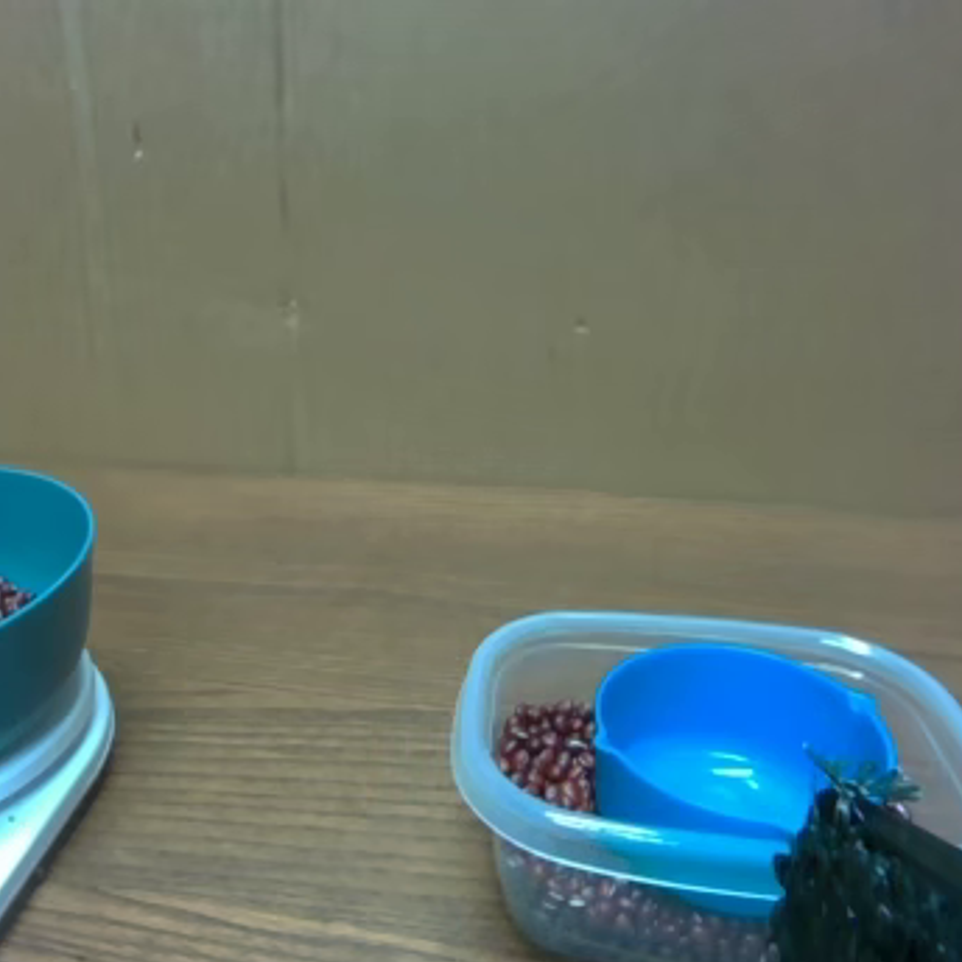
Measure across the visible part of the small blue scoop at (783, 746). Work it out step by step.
True span ≈ 8.7 cm
Edges: (596, 726), (893, 759)
Span in pixels = √((893 - 596)² + (759 - 726)²) = 299 px
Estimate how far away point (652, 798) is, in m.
0.256
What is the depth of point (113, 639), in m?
0.465
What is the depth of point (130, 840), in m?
0.341
